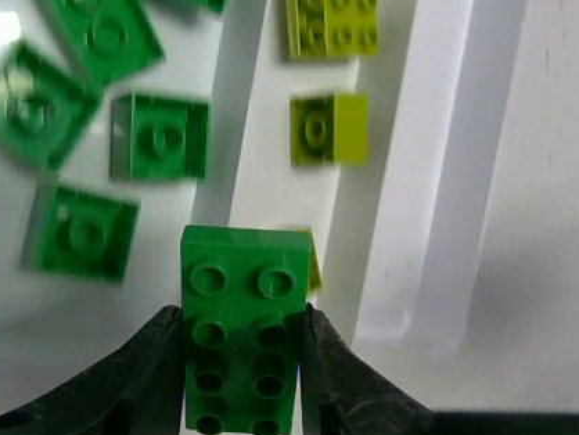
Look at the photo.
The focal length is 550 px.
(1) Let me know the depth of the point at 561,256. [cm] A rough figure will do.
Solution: 43cm
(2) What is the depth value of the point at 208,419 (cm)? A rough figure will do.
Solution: 15cm
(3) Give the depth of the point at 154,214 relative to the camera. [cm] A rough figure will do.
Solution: 22cm
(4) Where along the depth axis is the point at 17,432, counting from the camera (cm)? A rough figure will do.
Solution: 6cm
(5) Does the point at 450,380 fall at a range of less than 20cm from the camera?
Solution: No
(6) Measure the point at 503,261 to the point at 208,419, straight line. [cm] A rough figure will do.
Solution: 30cm
